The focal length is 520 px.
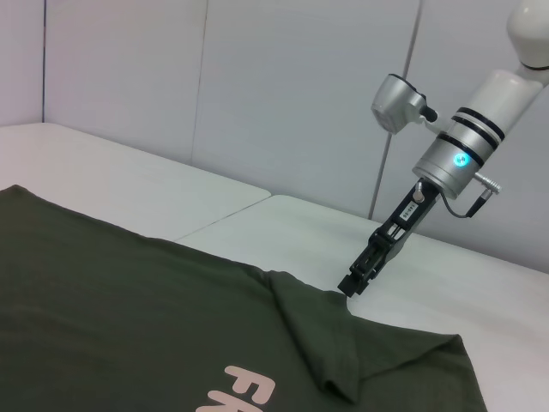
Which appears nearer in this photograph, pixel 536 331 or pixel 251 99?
pixel 536 331

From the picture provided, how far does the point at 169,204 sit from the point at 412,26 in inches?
18.50

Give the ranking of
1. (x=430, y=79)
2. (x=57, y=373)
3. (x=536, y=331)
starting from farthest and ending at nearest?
(x=430, y=79), (x=536, y=331), (x=57, y=373)

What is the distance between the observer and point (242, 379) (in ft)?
1.473

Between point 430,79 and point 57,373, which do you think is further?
point 430,79

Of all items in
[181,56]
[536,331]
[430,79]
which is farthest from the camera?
[181,56]

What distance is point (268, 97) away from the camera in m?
0.948

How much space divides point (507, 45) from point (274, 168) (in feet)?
1.411

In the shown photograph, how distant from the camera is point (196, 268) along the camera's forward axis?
620 mm

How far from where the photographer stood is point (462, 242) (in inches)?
34.19

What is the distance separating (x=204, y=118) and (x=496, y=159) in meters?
0.526

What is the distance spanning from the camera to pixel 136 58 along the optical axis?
3.426ft

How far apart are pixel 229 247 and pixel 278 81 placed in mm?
363

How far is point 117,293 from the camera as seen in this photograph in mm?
547

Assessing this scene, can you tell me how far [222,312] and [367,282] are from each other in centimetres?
17.0

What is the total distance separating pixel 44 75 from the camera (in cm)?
113.9

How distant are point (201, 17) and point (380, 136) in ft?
1.302

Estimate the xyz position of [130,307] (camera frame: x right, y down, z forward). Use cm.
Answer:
(-13.8, 9.8, 52.6)

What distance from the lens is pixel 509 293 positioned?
2.353 ft

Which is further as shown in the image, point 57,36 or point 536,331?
point 57,36

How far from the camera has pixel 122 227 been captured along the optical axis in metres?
0.701

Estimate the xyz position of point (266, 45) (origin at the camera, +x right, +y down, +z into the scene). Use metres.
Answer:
(-0.004, -0.291, 0.926)

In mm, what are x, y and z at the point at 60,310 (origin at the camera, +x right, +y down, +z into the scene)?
(-198, 96, 503)
